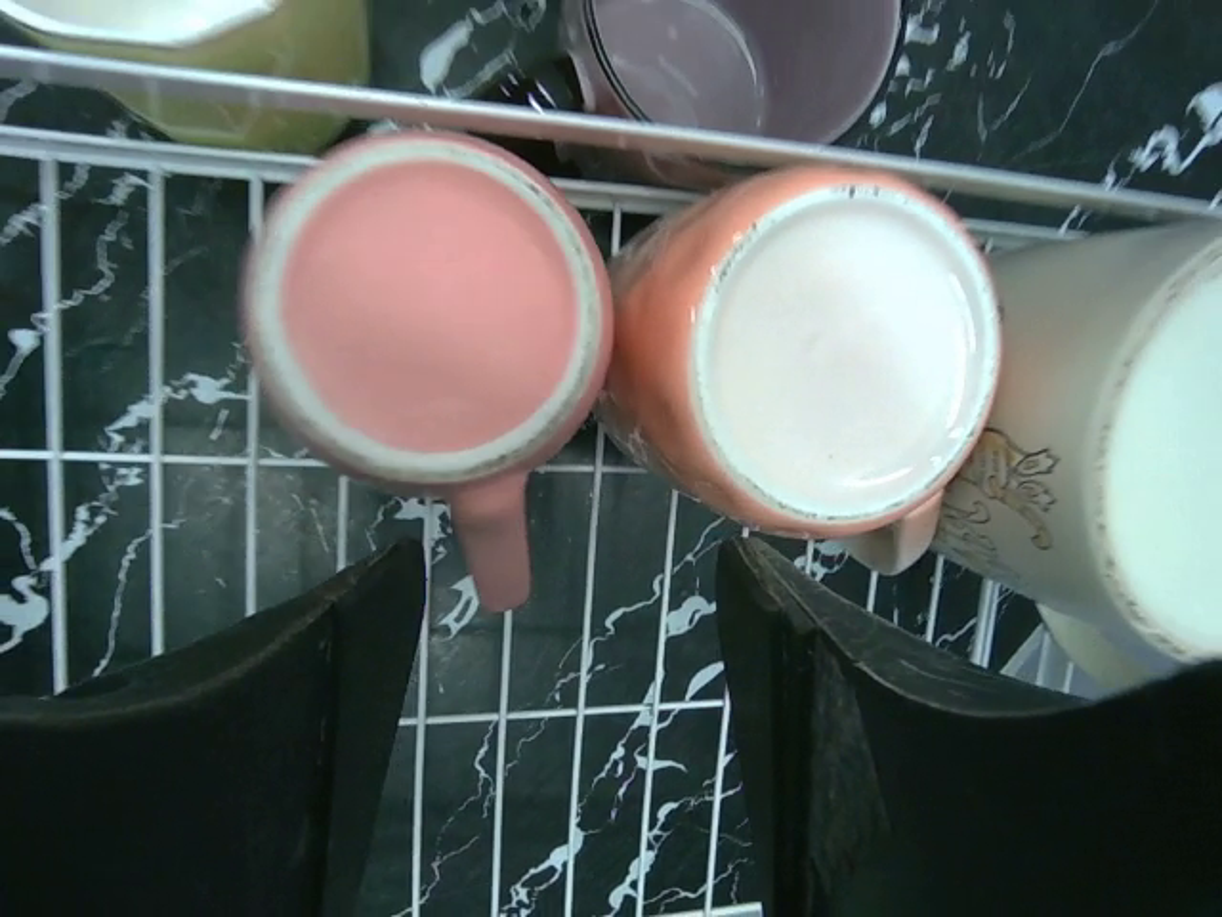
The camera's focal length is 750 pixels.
- For a vector drawn from the peach mug seen at (808, 354) to the tan mug seen at (1083, 505) in image coordinates, does its horizontal component point right or left?
- right
- With the origin at the pink mug seen at (426, 295) and x increasing to the left in the image, is the tan mug seen at (1083, 505)'s x coordinate negative or positive?
- negative
- If this photo were turned upside down, which would then appear lower in it: the pink mug seen at (426, 295) or the tan mug seen at (1083, 505)?
- the pink mug
- Which half of the photo, left or right, would you crop off to get rid of the part of the dish rack seen at (969, 186)?
- right
- If the image were rotated 90 degrees counterclockwise, would the peach mug seen at (808, 354) be above or below the pink mug seen at (426, 295)?
- above
- In a top-to-bottom list of what's in the photo, would the pink mug seen at (426, 295) be placed after the tan mug seen at (1083, 505)?
- no
